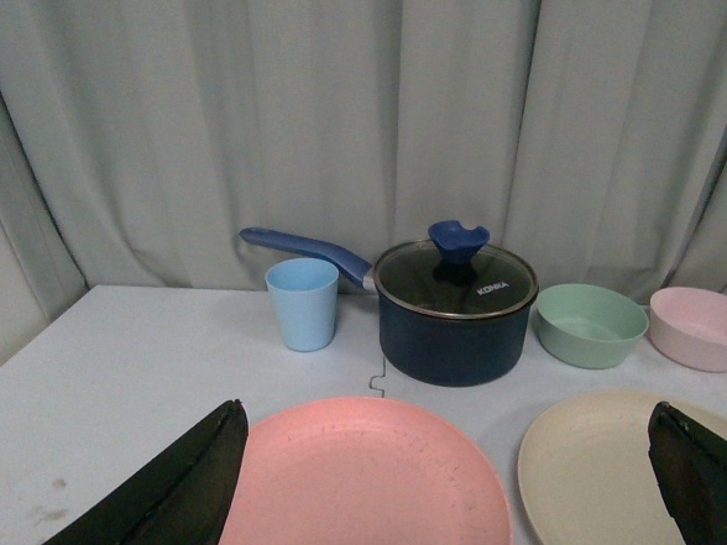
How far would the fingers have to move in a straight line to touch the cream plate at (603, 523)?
33.0 cm
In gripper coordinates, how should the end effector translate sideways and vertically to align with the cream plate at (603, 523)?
right 14.7 cm and down 25.3 cm
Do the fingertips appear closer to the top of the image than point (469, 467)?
yes
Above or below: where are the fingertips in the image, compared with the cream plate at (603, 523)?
above
